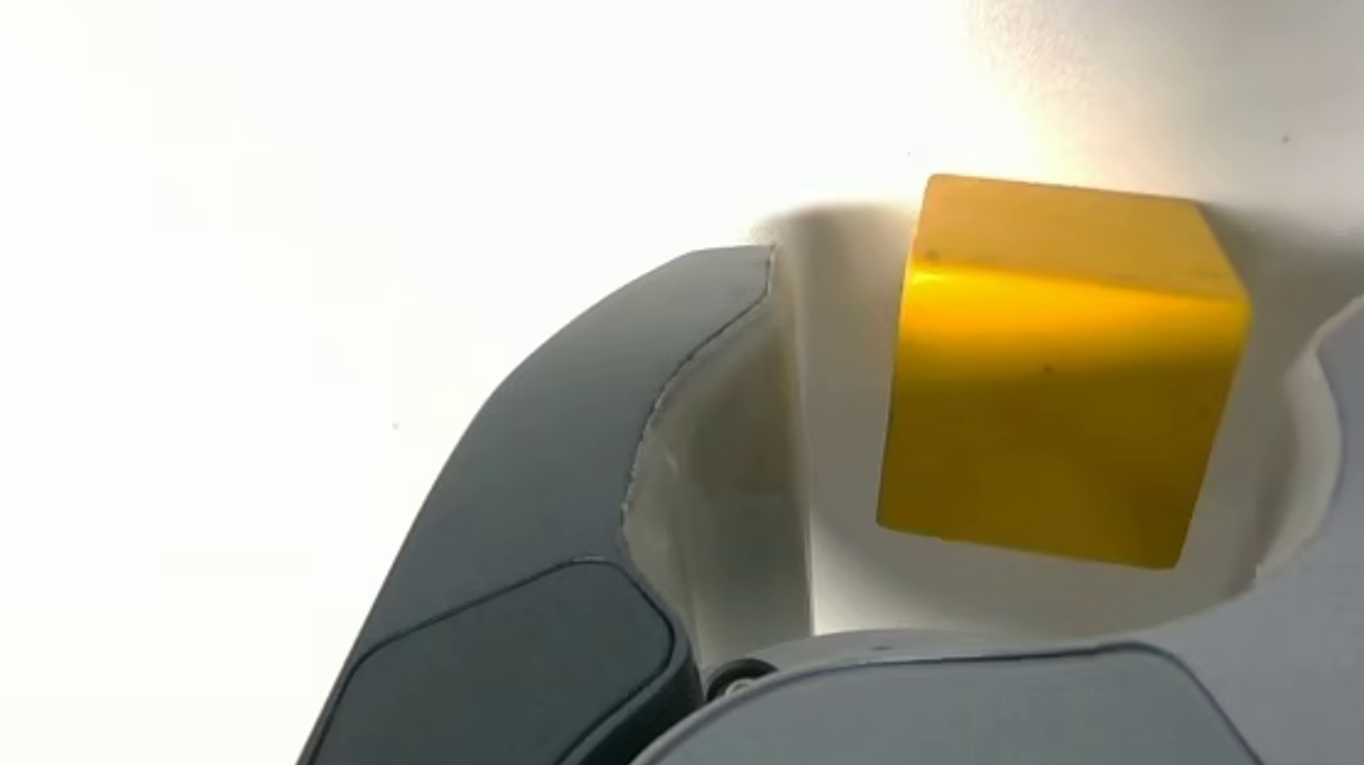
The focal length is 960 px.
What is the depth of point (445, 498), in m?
0.083
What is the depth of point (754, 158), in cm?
15.5
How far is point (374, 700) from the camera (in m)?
0.067
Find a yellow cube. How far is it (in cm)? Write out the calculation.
Location: (1070, 317)
Endpoints: (898, 345), (1228, 393)
Apparent size = √((1228 - 898)² + (393 - 345)²) = 333 px
Actual size ≈ 3.8 cm
Depth = focal length · actual size / apparent size = 960 · 3.8 / 333 = 11.0 cm
